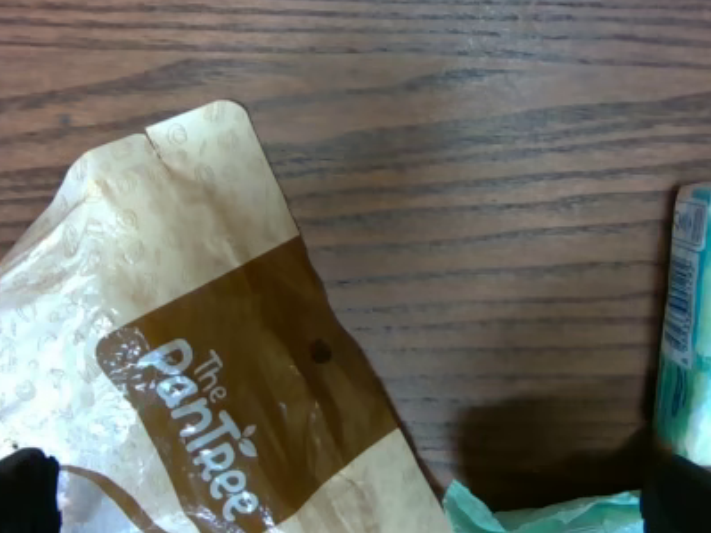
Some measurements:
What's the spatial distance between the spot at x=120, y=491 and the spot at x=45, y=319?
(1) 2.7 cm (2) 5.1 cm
(2) 5.1 cm

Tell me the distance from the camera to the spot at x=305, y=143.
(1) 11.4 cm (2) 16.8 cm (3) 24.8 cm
(2) 16.8 cm

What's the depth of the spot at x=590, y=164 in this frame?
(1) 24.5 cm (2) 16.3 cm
(2) 16.3 cm

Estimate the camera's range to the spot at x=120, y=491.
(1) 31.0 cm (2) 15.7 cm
(2) 15.7 cm

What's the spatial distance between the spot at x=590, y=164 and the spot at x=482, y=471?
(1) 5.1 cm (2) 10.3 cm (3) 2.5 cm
(2) 10.3 cm

